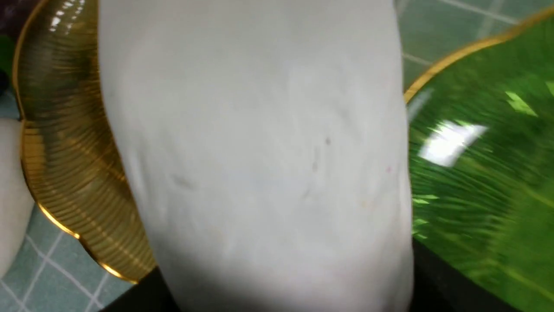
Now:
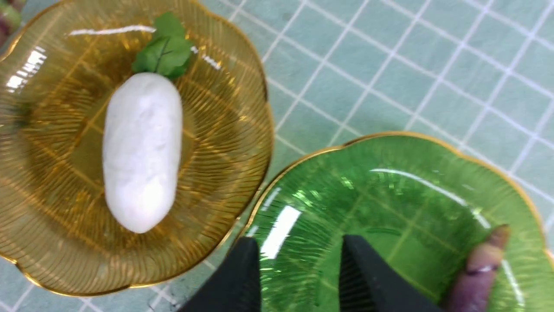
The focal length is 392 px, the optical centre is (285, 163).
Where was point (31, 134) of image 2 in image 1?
[92, 87]
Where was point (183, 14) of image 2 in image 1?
out of view
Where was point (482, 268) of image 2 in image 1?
out of view
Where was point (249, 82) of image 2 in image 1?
out of view
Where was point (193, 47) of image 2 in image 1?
out of view
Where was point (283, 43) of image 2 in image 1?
out of view
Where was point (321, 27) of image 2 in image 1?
out of view
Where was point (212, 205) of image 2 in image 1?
hidden
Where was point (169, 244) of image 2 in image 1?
hidden
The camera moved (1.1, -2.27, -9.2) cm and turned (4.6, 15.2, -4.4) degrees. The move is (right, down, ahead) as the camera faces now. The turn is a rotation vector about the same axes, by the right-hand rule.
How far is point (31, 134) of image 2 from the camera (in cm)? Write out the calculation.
Match in image 1: (92, 87)
Lens distortion: small
With the camera's turn undone = (92, 87) rotated by (-4.6, -15.2, 4.4) degrees = (-49, 87)
Shift in x = -49 - 31 = -80 px
Pixels from centre = -49 - 285 = -334 px
Depth = (focal length * move right - pixels from centre * move ahead) / shift = (392 * 1.1 - (-334) * (-9.2)) / (-80) = (431.2 - 3072.8) / (-80) = -2641.6 / (-80) = 33.0 cm
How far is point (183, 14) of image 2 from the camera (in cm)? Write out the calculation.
Match in image 1: out of view, so can't triangulate
Estimated depth ~ 32.1 cm
